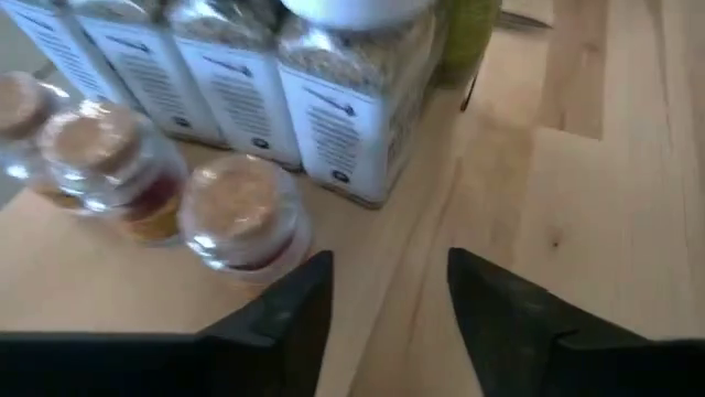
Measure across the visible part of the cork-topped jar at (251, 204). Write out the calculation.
True span ≈ 3.8 cm
Edges: (227, 270), (268, 162)
Apparent span = √((268 - 227)² + (270 - 162)²) = 116 px
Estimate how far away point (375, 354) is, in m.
0.18
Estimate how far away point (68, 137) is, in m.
0.12
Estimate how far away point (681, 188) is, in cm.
22.4
